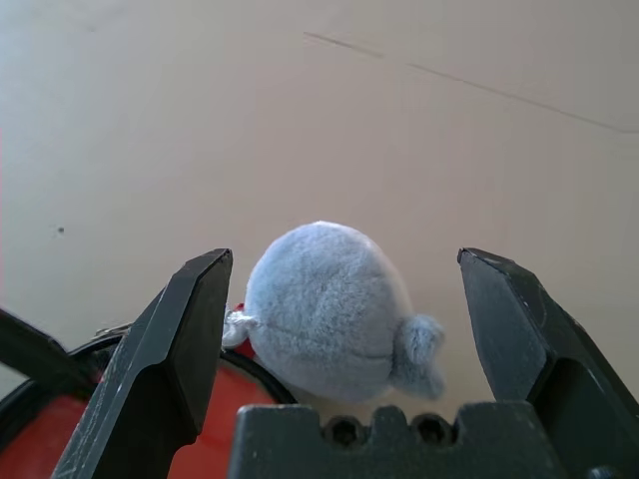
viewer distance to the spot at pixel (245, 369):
21 cm
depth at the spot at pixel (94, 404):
7 cm
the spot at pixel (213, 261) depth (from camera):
11 cm
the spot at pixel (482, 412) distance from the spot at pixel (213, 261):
8 cm
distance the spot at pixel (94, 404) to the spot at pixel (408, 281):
23 cm
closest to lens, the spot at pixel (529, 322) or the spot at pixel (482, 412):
the spot at pixel (482, 412)
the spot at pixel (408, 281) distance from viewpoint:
27 cm
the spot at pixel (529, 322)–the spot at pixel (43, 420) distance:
24 cm
